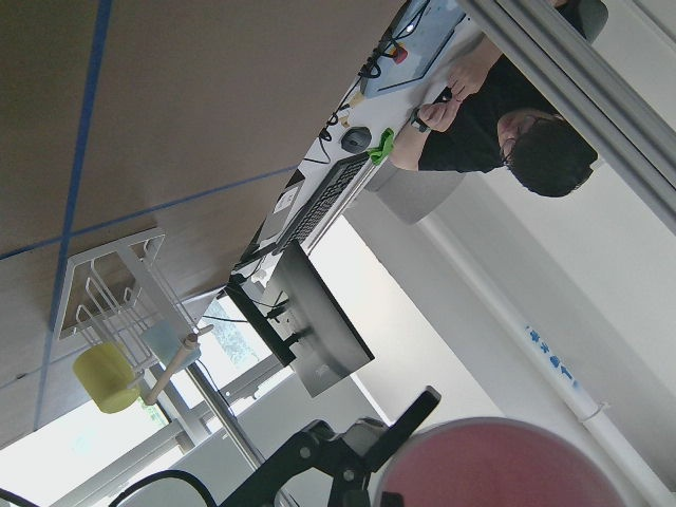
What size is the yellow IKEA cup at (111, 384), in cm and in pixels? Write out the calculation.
Physical size ≈ 10.0 cm
Edge pixels: (89, 349), (127, 407)
Size in pixels = √((127 − 89)² + (407 − 349)²) = 69 px
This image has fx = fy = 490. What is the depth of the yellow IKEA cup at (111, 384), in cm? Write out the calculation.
Depth = focal length × physical size / size in pixels = 490 × 10.0 / 69 = 71.0 cm
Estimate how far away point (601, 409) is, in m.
2.391
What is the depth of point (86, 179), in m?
0.508
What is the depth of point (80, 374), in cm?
69.8
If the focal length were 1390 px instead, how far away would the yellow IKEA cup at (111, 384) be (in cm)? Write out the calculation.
Depth = focal length × physical size / size in pixels = 1390 × 10.0 / 69 = 201.4 cm
